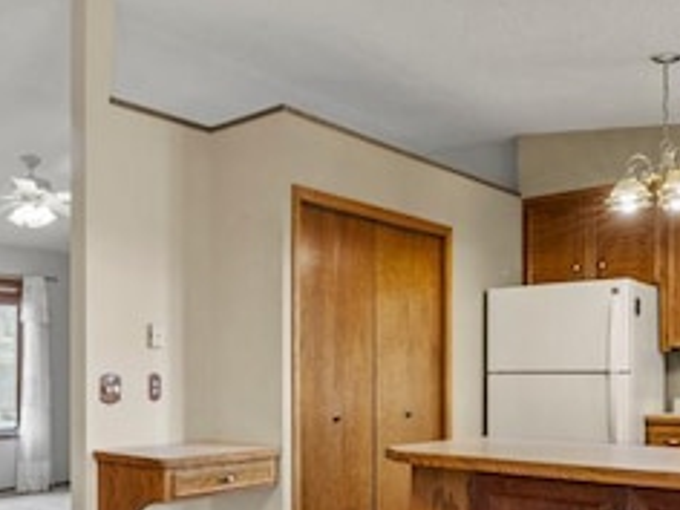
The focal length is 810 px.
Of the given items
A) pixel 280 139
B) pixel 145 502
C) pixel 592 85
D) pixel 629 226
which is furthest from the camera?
pixel 629 226

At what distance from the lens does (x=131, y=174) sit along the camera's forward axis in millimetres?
3738

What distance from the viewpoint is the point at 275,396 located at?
149 inches

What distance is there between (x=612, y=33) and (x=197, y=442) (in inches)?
103

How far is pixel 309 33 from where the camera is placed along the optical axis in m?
3.96

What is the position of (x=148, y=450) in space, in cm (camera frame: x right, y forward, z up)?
(-86, 345, -88)

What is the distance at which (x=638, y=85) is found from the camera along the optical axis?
4.90m

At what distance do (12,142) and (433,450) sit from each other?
365cm

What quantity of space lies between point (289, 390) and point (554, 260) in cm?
280

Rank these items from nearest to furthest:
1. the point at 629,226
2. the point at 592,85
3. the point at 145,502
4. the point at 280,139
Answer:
1. the point at 145,502
2. the point at 280,139
3. the point at 592,85
4. the point at 629,226

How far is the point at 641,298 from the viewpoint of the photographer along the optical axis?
5374 millimetres

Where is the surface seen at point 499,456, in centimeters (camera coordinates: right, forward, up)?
(47, 259, -63)

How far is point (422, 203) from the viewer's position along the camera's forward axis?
16.5 ft

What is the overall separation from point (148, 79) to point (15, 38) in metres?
0.86

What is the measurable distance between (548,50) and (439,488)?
7.91 ft

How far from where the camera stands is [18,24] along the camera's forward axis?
3.63m

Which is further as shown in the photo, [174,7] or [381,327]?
[381,327]

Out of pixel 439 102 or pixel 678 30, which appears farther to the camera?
pixel 439 102

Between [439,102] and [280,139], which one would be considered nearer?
[280,139]

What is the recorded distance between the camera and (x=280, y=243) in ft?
12.7

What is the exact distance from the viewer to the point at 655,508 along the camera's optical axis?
2.39 meters

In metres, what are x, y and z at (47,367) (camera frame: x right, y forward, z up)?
(-2.95, 7.68, -1.12)

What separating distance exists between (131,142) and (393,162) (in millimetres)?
1620
